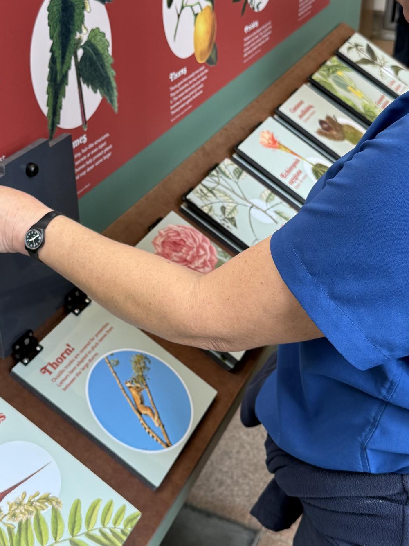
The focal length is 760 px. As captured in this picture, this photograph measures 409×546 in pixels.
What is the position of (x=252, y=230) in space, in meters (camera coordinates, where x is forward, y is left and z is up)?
(1.63, -0.10, 0.09)

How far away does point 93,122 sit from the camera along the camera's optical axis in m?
1.42

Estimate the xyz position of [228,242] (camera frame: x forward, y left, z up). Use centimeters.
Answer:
(160, -5, 6)

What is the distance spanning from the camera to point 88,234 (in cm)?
101

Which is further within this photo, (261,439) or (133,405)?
(261,439)

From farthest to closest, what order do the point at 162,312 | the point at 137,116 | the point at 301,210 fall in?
the point at 137,116
the point at 162,312
the point at 301,210

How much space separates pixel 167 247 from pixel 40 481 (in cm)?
55

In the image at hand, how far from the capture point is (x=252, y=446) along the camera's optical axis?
2.42 metres

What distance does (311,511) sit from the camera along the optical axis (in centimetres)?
109

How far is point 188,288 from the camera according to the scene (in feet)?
2.94

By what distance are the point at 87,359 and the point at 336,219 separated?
0.67 meters

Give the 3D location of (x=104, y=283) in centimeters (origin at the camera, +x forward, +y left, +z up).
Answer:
(97, 13, -1)

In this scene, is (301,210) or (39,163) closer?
(301,210)

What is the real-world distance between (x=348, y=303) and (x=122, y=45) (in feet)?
2.92

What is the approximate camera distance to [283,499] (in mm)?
1298

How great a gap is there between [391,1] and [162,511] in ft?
17.8

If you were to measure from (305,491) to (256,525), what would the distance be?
114 cm

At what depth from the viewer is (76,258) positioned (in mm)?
994

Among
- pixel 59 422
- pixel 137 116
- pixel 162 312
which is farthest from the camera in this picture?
pixel 137 116

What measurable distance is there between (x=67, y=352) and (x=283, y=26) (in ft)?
4.45

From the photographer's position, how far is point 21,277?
1.20 meters

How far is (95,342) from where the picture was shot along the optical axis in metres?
1.31

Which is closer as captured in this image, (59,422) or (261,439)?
(59,422)
